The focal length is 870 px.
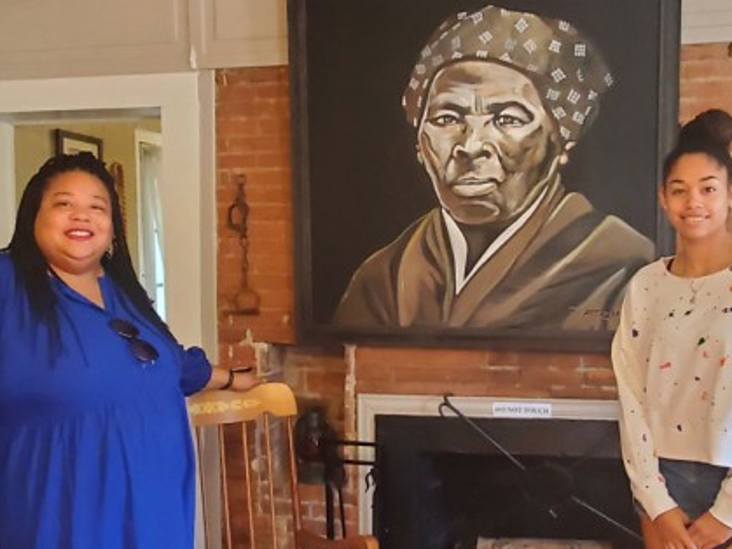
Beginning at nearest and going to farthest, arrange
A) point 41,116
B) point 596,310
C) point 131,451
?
point 131,451 < point 596,310 < point 41,116

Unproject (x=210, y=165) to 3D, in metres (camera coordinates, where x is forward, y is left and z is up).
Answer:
(3.02, 0.53, 0.37)

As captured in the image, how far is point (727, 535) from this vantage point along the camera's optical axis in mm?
1638

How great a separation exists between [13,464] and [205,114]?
5.38ft

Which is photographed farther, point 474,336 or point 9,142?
point 9,142

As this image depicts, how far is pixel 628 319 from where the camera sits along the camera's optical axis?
72.4 inches

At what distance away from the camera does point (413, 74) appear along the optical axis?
276 cm

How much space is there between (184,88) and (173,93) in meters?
0.04

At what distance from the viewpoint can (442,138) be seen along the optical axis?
8.99ft

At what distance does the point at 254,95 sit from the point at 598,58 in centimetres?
113

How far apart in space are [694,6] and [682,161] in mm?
1073

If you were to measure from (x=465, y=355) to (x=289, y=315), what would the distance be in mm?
618

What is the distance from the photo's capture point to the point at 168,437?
179 centimetres

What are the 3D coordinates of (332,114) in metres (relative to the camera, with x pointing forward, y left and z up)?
(2.83, 0.10, 0.51)

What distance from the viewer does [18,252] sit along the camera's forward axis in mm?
1729

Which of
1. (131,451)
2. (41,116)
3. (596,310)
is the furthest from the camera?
(41,116)

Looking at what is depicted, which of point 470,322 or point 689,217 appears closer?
point 689,217

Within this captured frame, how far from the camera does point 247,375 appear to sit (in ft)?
7.50

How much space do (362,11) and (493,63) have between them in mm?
453

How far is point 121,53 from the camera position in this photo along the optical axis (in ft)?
10.1

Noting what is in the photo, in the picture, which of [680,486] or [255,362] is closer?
[680,486]

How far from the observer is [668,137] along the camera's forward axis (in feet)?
8.37

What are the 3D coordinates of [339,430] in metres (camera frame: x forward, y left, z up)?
(2.95, 0.09, -0.53)
